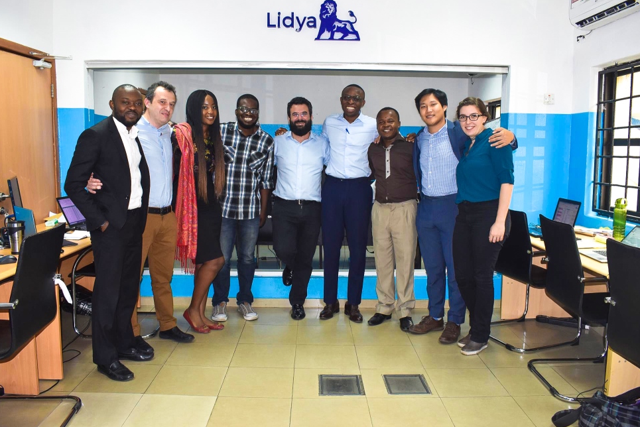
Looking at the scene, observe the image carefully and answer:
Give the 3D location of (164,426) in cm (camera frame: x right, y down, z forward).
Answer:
(-77, 105, 246)

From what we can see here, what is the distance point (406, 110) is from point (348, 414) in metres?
5.88

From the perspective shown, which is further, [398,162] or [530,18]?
[530,18]

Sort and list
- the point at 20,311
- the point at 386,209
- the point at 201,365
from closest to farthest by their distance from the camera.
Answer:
1. the point at 20,311
2. the point at 201,365
3. the point at 386,209

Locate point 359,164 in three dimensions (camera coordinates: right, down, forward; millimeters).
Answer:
(299, -377, 3775)

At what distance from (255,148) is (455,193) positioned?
4.96ft

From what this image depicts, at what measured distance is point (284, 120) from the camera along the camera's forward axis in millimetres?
7561

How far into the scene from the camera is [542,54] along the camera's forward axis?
14.4ft

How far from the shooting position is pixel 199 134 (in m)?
3.38

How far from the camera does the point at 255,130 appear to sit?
375cm

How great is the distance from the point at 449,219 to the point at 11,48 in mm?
3468

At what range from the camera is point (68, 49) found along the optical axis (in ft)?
13.9

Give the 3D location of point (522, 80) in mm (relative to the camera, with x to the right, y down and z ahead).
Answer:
(1811, -1187, 4405)

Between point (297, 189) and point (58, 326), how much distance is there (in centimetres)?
185

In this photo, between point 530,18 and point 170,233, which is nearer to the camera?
point 170,233

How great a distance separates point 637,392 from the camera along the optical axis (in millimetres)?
2342

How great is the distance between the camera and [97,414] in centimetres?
256

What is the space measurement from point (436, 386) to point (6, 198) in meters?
3.25

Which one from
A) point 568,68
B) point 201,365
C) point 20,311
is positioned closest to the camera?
point 20,311

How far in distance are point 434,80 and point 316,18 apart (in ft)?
13.4

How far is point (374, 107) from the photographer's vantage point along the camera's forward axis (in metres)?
7.78

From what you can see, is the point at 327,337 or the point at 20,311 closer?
the point at 20,311

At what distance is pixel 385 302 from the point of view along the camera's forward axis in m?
4.01
